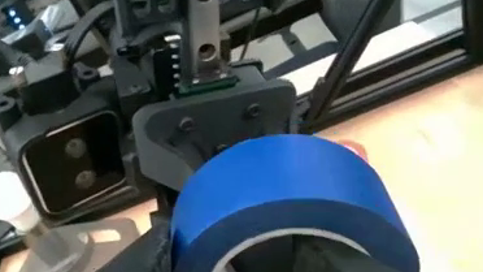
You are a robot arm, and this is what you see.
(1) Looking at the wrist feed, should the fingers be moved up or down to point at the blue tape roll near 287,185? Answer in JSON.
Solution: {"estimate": "up"}
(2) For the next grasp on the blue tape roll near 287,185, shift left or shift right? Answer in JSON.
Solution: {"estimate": "right"}
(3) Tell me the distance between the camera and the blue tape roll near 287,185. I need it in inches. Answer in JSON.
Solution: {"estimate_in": 4}
